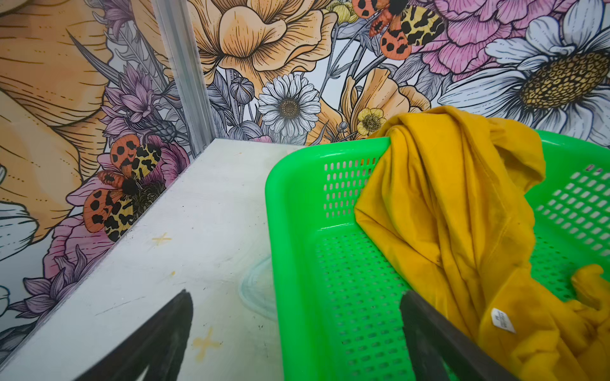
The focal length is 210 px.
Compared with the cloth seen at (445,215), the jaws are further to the left in the image.
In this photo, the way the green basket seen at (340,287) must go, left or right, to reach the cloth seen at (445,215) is right.
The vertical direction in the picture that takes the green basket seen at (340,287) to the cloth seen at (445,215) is up.
